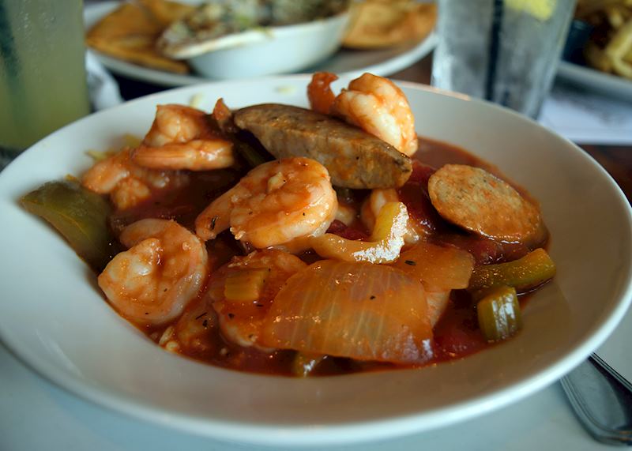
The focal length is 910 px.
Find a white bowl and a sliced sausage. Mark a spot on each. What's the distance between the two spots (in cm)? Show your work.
White bowl: pixel (272, 50), depth ≈ 52.1 cm
Sliced sausage: pixel (326, 144), depth ≈ 31.6 cm
Offset in the image plane ≈ 7.8 cm
Depth offset = 52.1 - 31.6 = 20.5 cm
Total distance = √(offset in the image plane² + depth offset²) = √(7.8² + 20.5²) = 21.9 cm
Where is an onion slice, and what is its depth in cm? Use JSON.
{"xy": [351, 313], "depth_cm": 27.0}
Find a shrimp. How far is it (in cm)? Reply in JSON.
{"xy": [274, 206], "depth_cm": 29.6}
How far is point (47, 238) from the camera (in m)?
0.309
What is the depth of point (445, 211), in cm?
31.2
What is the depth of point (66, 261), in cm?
30.3
